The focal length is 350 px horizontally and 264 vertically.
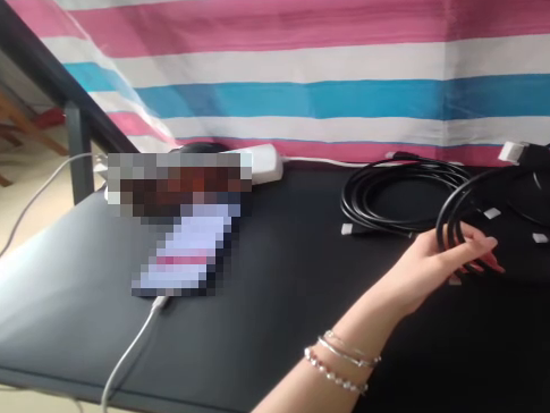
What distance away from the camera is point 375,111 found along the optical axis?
0.431 m

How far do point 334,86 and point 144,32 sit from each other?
233 millimetres

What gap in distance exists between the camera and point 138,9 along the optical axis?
40.6 cm

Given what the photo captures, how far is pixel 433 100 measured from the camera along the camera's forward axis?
0.378 meters

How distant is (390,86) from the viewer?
385mm

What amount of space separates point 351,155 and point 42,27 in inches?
21.95

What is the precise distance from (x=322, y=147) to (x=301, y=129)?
5.0 cm

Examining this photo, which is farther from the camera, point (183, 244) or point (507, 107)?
point (183, 244)

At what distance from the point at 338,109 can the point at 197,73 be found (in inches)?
7.52

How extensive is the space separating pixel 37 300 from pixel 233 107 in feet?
1.183

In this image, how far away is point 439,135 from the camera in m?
0.427

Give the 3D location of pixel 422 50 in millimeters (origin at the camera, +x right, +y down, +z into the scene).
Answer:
(149, -215, 320)

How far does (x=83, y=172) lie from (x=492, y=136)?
619 millimetres

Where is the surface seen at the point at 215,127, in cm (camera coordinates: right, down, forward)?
(-9.2, -16.9, 60.0)

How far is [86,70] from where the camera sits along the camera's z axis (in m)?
0.705

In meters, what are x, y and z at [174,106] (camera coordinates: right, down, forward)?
(-0.145, -0.200, 0.571)

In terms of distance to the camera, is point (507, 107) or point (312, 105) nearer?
point (507, 107)

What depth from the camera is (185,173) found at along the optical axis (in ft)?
1.715

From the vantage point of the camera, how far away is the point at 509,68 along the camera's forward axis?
304 millimetres

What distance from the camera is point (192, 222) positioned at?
0.512 meters
